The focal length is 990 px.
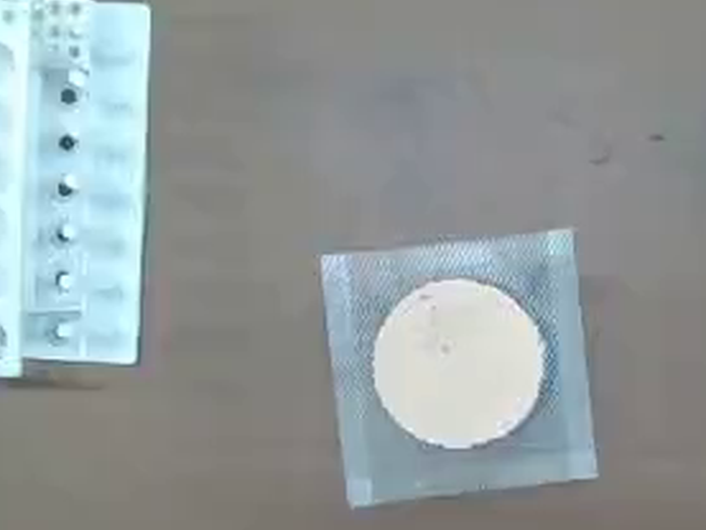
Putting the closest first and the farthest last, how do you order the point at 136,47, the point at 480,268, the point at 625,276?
the point at 480,268 → the point at 625,276 → the point at 136,47

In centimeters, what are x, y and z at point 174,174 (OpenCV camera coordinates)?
(-10.7, -5.4, 63.0)

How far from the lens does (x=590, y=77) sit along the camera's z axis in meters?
0.598

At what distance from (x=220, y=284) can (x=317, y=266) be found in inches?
2.41

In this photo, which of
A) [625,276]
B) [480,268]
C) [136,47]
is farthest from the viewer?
[136,47]

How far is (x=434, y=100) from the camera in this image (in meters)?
0.610

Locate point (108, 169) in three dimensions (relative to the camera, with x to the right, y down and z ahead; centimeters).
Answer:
(-14.7, -5.6, 63.0)

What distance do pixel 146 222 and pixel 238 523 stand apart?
19.6 cm

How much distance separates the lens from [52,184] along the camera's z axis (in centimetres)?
63.2

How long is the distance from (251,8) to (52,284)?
0.680 feet

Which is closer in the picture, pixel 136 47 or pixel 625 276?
pixel 625 276

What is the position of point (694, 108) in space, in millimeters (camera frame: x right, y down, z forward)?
(207, -95, 589)

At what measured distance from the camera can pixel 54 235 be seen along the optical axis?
0.631 metres

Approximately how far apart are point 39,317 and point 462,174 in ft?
0.899

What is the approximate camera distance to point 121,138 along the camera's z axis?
2.067ft

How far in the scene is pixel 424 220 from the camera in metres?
0.609

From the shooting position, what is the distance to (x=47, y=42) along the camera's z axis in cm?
62.8

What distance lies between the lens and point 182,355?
2.057 ft

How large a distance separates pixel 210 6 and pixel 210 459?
10.96 inches

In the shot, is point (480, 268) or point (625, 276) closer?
point (480, 268)

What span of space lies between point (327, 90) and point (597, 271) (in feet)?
0.649

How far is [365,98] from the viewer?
61.5 cm
